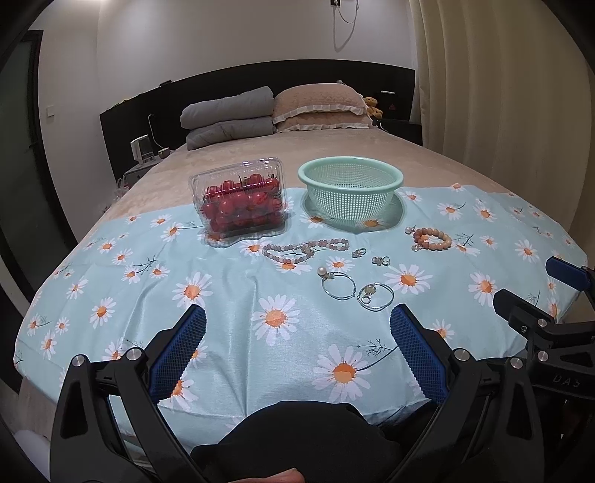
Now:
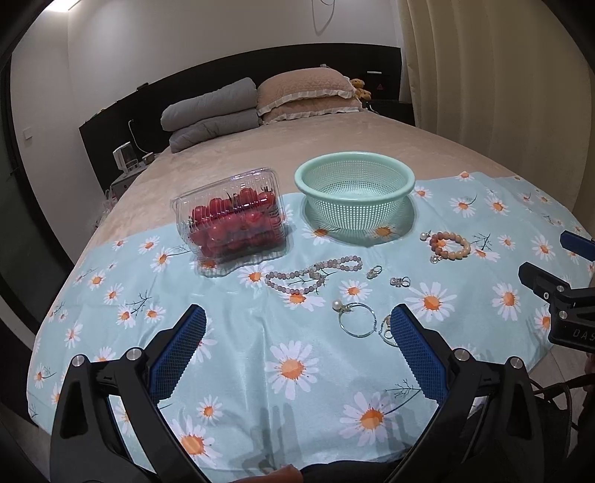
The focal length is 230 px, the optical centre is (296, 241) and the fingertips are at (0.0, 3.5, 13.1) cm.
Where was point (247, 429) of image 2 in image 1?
[226, 371]
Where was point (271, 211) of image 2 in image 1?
[274, 193]
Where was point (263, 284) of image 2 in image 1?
[260, 254]
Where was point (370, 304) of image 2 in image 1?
[351, 275]
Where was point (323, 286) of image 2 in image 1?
[312, 258]
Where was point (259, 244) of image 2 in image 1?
[261, 223]
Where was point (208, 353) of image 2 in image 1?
[203, 302]
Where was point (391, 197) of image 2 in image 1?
[378, 189]
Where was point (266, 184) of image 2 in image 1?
[272, 172]
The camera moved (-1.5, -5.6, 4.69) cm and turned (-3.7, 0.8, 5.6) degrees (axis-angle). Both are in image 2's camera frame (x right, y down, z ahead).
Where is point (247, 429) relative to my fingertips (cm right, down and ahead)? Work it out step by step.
In image 1: (226, 371)
Lens distortion: too large to triangulate
Depth ~ 16.8 cm
Right of the camera ~ -5.0 cm
Down from the camera ~ 18.8 cm
Offset = (right, down, depth) - fingertips = (-5.0, 18.8, 16.8) - (0.0, 3.5, 13.1) = (-5.0, 15.3, 3.7) cm
Between the fingers? no
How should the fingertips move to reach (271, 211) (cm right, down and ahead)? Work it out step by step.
In image 1: (274, 193)
Lens distortion: small
Without the rotation = (274, 193) rotated by (3.7, -0.8, -5.6) degrees = (265, 180)
Shift in y = 180 - 211 = -31 px
Pixels from centre = 180 - 241 = -61 px
Depth = (focal length * move down - pixels from centre * move ahead) / shift = (230 * (-5.6) - (-61) * 4.69) / (-31) = (-1288 - (-286.09)) / (-31) = -1001.91 / (-31) = 32.3 cm
Right of the camera = (x - centre x) * depth / focal length = (271 - 296) * 32.3 / 230 = -3.5 cm
Down from the camera = (y - centre y) * depth / focal length = (211 - 241) * 32.3 / 230 = -4.2 cm
Offset = (right, down, depth) - fingertips = (-3.5, -4.2, 32.3) - (0.0, 3.5, 13.1) = (-3.5, -7.7, 19.2) cm
Between the fingers? no
